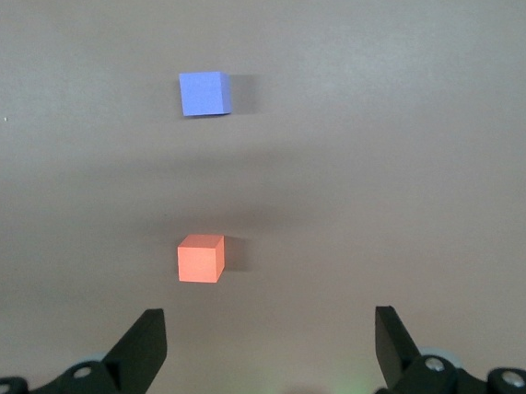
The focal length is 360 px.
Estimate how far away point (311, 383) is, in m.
0.682
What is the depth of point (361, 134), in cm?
57.4
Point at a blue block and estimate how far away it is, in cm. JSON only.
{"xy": [204, 89], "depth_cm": 51.0}
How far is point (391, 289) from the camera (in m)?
0.633
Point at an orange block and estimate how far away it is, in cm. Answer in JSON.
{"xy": [201, 251], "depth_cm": 56.7}
